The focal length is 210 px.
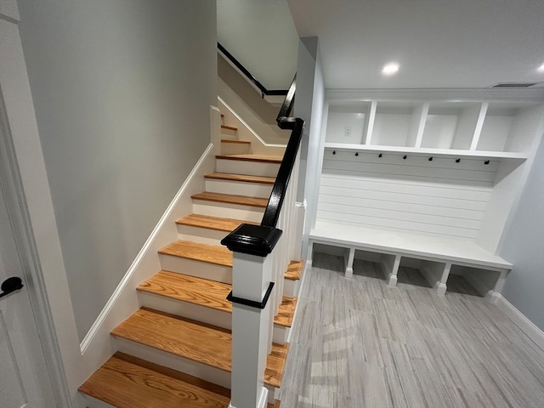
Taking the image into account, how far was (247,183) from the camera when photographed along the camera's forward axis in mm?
1937

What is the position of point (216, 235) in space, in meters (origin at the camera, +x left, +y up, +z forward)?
(0.45, -0.26, 1.67)

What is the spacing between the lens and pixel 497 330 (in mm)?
1989

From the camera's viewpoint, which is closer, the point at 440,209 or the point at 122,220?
the point at 122,220

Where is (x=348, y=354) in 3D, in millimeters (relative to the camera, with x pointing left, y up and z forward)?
(-599, -1189, 1648)

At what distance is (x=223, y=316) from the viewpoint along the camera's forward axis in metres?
1.29

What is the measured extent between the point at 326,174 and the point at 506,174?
1.97m

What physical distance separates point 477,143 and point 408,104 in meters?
0.85

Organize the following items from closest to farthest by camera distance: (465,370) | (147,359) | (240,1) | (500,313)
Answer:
(147,359)
(465,370)
(500,313)
(240,1)

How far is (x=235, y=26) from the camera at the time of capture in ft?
9.06

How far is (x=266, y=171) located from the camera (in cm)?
210

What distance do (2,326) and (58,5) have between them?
1333mm

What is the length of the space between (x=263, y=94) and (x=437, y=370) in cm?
327

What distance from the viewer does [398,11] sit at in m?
1.15

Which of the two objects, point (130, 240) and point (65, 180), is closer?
point (65, 180)

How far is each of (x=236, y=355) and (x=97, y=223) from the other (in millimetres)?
969

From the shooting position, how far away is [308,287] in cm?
247

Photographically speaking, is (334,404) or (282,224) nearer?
(282,224)

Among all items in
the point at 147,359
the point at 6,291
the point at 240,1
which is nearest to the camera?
the point at 6,291

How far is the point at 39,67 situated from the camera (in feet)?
2.68

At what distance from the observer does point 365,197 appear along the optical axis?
9.58ft

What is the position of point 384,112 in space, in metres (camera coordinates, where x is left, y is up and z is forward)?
(-1.43, 1.16, 2.65)

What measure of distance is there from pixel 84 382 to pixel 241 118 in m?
2.96
